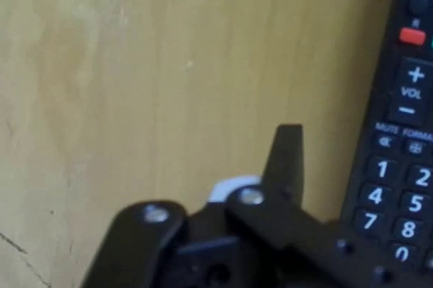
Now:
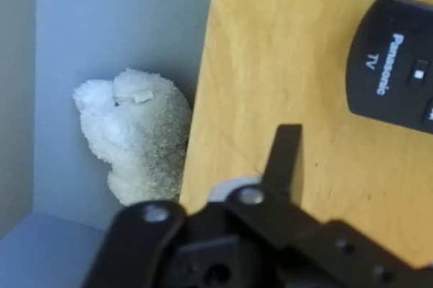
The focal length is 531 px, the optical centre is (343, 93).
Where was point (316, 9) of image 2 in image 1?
[35, 29]
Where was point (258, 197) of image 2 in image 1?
on the gripper
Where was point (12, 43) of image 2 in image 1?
out of view
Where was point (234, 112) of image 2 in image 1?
out of view
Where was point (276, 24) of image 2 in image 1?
out of view
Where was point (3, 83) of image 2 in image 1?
out of view
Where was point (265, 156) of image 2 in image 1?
out of view
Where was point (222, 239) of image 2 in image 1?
on the gripper
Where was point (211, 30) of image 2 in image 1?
out of view
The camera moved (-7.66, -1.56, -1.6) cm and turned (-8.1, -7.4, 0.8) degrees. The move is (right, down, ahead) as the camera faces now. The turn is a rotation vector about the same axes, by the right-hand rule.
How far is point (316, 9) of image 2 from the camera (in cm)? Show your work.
Same point in image 1: (35, 29)
Lens distortion: small
Corrected for the turn = (35, 29) rotated by (8.1, 7.4, -0.8) degrees = (113, -39)
Parallax in x = 113 - 316 = -203 px
Pixels from centre = 113 - 343 = -230 px
Depth = (focal length * move right - pixels from centre * move ahead) / parallax = (531 * (-7.66) - (-230) * (-1.6)) / (-203) = (-4067.46 - 368) / (-203) = -4435.46 / (-203) = 21.8 cm
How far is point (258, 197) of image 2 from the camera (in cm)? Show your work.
Same point in image 1: it moves with the camera, so can't triangulate
Estimated depth: about 11.5 cm
